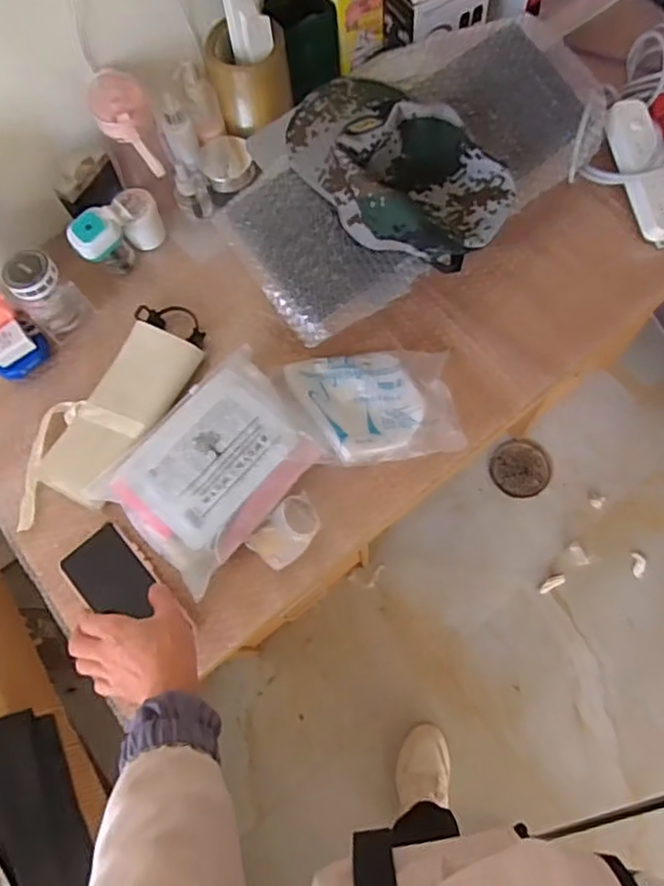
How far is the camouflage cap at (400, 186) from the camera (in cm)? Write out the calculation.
Opposite edges: (320, 88), (474, 251)
True size ≈ 26.2 cm
Apparent size = √((474 - 320)² + (251 - 88)²) = 224 px
Focal length ≈ 610 px
Distance from the camera = focal length · true size / apparent size = 610 · 26.2 / 224 = 71.3 cm
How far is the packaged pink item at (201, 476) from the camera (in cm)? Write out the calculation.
Opposite edges: (283, 398), (145, 542)
True size ≈ 23.2 cm
Apparent size = √((283 - 145)² + (542 - 398)²) = 199 px
Distance from the camera = focal length · true size / apparent size = 610 · 23.2 / 199 = 71.1 cm
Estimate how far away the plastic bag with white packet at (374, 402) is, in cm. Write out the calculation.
Opposite edges: (296, 403), (454, 404)
True size ≈ 19.1 cm
Apparent size = √((454 - 296)² + (404 - 403)²) = 158 px
Distance from the camera = focal length · true size / apparent size = 610 · 19.1 / 158 = 73.7 cm
